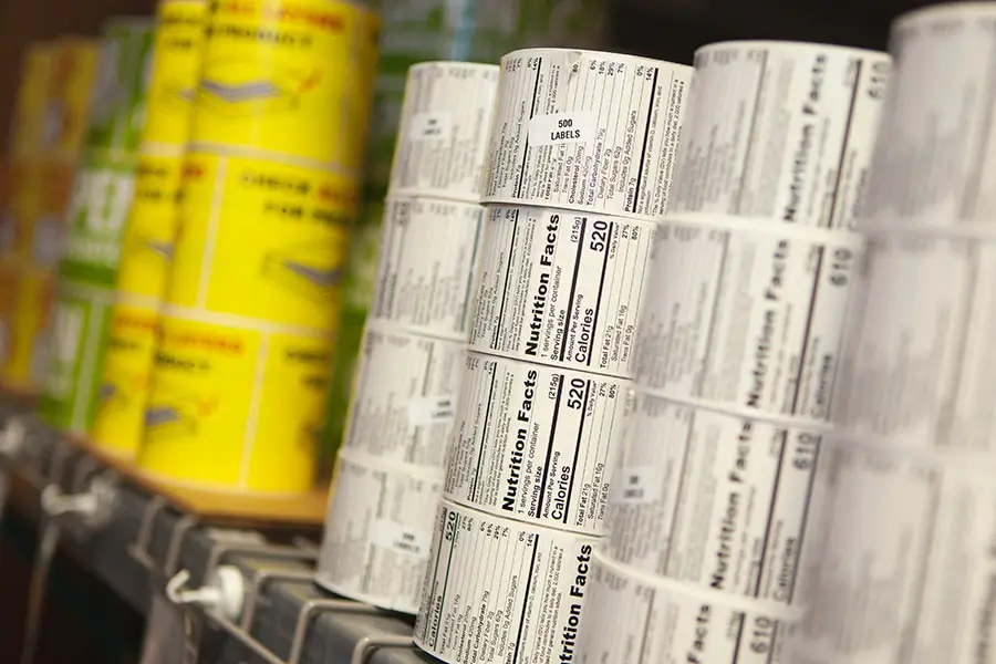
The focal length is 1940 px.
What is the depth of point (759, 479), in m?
0.768
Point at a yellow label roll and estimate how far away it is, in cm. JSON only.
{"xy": [235, 407], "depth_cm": 114.4}
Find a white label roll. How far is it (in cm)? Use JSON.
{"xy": [779, 132], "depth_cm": 76.8}
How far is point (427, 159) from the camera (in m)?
0.968
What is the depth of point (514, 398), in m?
0.855
